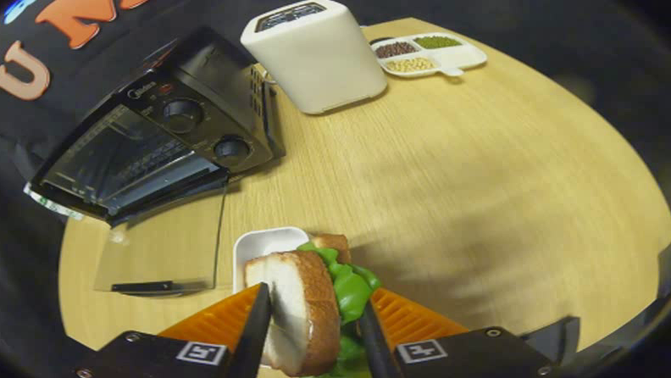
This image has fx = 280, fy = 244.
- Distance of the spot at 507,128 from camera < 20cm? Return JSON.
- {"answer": false}
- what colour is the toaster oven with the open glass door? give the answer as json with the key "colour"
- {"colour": "black"}
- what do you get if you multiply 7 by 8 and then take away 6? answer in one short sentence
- you get 50.
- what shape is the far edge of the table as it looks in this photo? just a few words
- curved and rounded
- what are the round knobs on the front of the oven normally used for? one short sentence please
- they're normally turned to set things like the temperature and cooking time.
